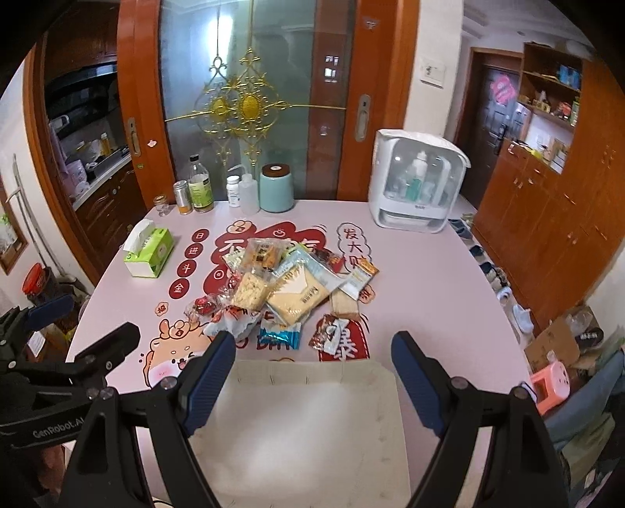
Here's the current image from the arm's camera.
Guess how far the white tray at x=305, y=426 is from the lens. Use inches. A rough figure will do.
13
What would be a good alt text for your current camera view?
Two dark gripper fingers reach over a pink table with a heap of wrapped snacks and an empty pale tray in a home.
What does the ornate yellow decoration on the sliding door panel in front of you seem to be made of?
It seems to be made of gold-coloured metal.
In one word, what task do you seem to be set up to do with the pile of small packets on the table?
Sorting
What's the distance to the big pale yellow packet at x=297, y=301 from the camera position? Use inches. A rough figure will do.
18
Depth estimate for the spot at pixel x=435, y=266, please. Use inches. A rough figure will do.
24
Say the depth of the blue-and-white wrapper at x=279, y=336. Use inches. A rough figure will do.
17
